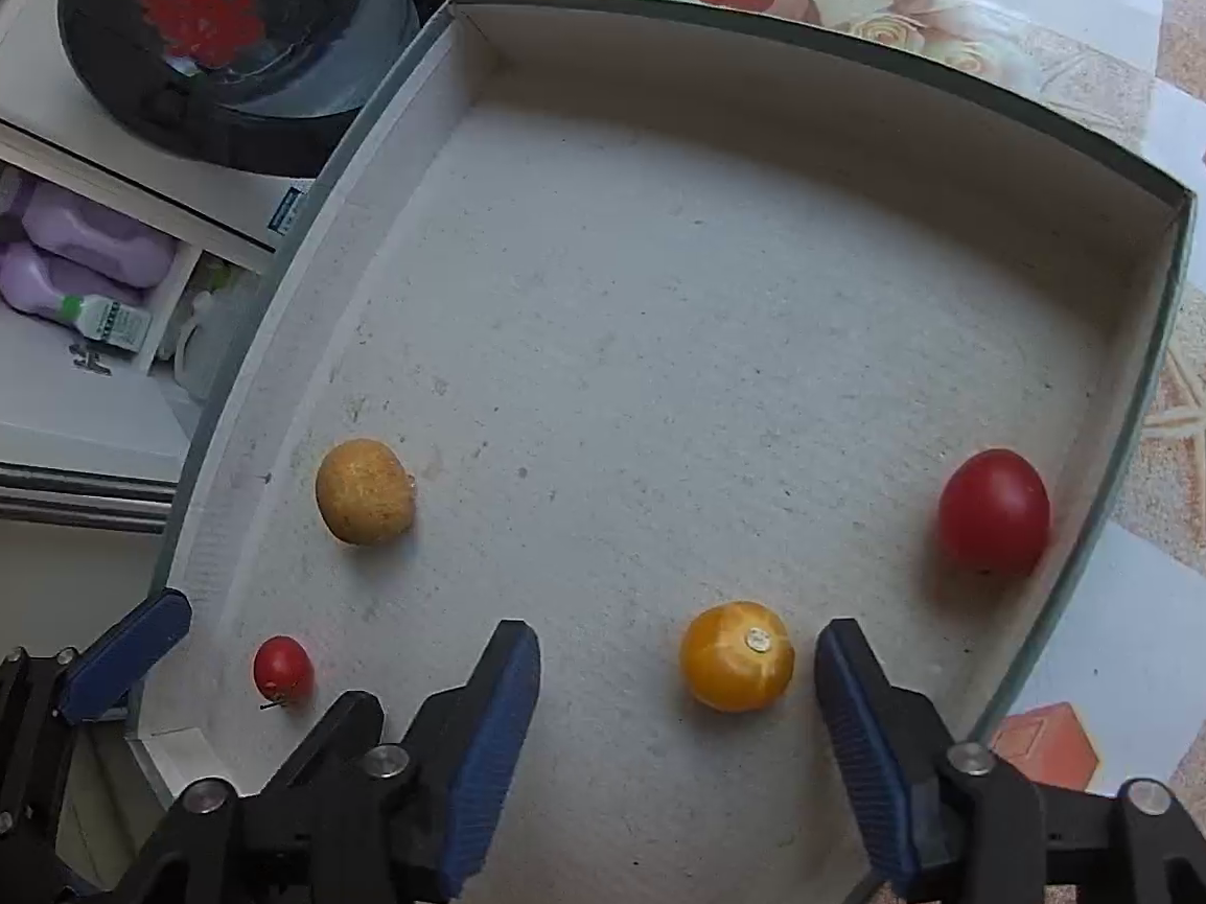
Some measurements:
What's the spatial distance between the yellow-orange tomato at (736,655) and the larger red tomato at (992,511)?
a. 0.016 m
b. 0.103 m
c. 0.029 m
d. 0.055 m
d
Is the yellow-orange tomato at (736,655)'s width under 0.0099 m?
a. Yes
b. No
b
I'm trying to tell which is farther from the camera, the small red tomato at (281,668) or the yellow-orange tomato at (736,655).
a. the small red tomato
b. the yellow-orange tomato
a
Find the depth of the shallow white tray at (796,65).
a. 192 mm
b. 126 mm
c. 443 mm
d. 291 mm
b
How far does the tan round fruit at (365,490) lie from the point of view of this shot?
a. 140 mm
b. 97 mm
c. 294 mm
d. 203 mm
a
